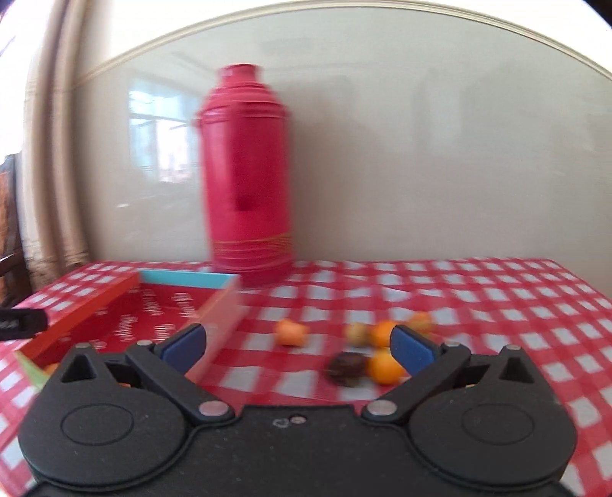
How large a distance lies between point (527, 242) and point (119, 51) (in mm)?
1081

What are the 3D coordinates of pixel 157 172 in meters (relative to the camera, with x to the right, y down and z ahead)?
(-0.318, -0.192, 0.555)

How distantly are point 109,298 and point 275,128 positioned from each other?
0.330 meters

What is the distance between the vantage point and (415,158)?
47.3 cm

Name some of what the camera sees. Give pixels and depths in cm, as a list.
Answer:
- checked tablecloth (497, 306): 31.9 cm
- dark fruit (347, 365): 22.2 cm
- red flask (247, 176): 37.7 cm
- red box (225, 306): 30.5 cm
- pale yellowish fruit (356, 332): 27.4 cm

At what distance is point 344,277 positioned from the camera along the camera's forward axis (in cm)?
44.7

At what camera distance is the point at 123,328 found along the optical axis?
0.314 meters

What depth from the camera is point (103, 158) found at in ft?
1.852

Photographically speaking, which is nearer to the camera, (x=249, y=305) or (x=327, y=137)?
(x=249, y=305)

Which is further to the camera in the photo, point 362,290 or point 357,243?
point 357,243

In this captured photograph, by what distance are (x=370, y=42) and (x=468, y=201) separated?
1.186ft

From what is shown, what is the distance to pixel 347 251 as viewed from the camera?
0.545m

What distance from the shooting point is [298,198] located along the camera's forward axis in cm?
52.9

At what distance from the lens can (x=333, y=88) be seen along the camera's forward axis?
0.455 meters

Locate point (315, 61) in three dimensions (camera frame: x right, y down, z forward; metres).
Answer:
(0.027, -0.372, 0.441)

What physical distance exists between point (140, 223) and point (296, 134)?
0.412 metres

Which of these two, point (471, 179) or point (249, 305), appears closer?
point (249, 305)

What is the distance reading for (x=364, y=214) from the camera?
1.706 feet
